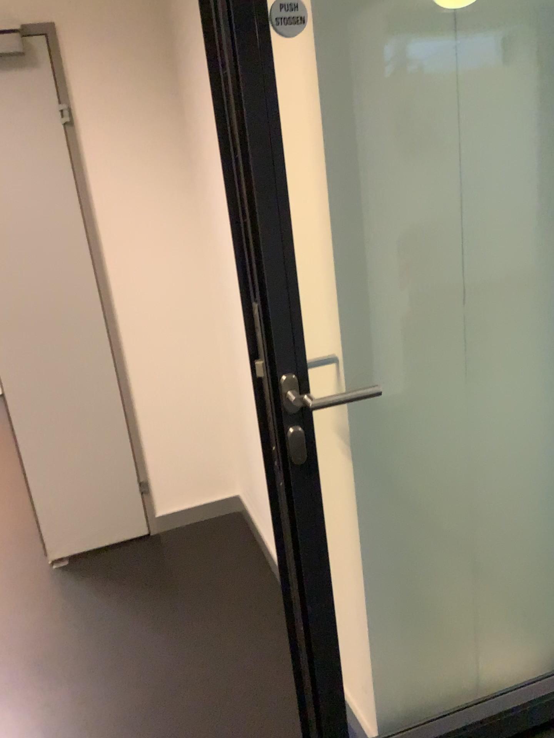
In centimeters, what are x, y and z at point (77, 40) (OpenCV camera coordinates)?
(-70, -114, 219)

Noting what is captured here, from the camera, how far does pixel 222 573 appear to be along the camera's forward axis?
239 centimetres

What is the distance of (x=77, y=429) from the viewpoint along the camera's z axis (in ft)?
8.23

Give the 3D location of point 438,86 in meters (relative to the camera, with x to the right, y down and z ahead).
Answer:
(0.30, -0.51, 1.15)

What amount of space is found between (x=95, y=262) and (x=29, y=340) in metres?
0.39

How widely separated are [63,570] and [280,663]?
3.66 ft

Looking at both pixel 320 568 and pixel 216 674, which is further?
pixel 216 674

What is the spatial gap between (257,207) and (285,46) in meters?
0.37

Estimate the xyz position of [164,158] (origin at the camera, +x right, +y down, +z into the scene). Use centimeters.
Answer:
(-43, -78, 236)

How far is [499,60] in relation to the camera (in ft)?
3.86

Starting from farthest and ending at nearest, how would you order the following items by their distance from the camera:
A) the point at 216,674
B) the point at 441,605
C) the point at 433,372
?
the point at 216,674 → the point at 441,605 → the point at 433,372

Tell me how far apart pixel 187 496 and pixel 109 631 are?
743 mm

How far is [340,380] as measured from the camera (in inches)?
51.7

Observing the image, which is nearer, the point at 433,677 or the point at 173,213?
the point at 433,677

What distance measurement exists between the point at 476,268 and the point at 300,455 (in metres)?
0.54

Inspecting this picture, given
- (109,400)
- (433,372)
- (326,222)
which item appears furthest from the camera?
(109,400)

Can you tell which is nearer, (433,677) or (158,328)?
(433,677)

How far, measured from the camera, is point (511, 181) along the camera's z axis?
1.25m

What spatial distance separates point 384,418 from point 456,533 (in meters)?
0.37

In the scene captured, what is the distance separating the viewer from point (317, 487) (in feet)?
3.77

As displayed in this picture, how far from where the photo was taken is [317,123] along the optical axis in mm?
1104

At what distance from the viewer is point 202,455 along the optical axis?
2.75m

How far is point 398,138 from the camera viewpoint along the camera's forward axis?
45.5 inches
